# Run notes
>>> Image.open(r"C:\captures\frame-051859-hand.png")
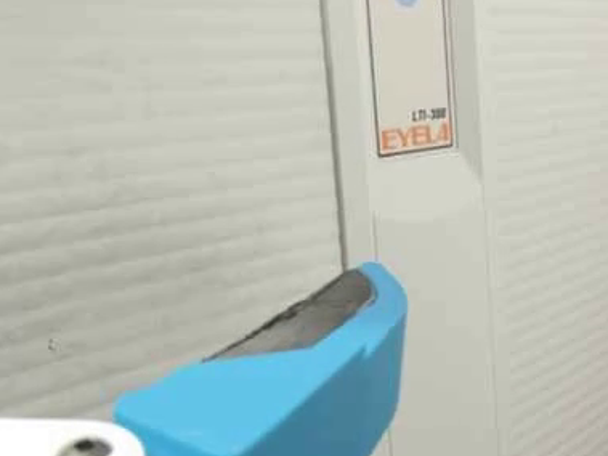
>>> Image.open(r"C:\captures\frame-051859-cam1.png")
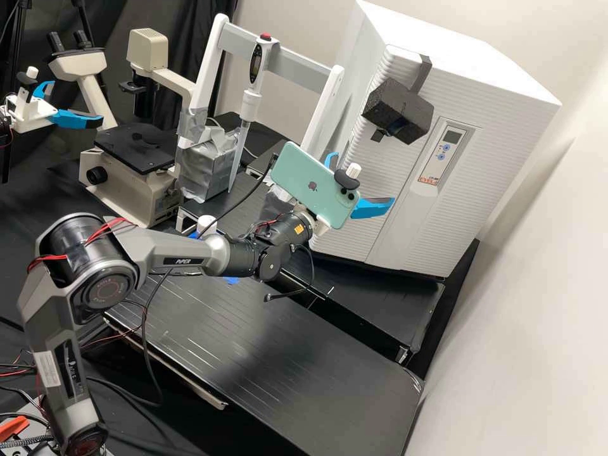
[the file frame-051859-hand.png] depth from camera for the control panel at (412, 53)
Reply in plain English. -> Approximately 8.4 in.
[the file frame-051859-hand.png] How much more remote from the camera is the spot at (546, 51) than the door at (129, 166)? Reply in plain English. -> I'd say 3.1 in.
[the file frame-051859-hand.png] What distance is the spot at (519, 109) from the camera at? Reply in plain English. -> Somewhere near 9.6 in.
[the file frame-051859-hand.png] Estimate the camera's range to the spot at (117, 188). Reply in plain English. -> Looks like 6.6 in.
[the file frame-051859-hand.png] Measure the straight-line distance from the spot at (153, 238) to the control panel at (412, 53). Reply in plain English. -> I'd say 3.9 in.
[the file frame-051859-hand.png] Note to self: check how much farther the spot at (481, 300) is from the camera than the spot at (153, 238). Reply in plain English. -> The spot at (481, 300) is 2.7 in farther back.
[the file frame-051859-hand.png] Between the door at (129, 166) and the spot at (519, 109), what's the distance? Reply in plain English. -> My estimate is 5.6 in.
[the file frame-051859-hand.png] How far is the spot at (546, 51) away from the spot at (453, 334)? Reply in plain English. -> Looks like 4.2 in.
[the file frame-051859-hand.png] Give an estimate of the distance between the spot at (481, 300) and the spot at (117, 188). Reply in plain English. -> 5.3 in or so.
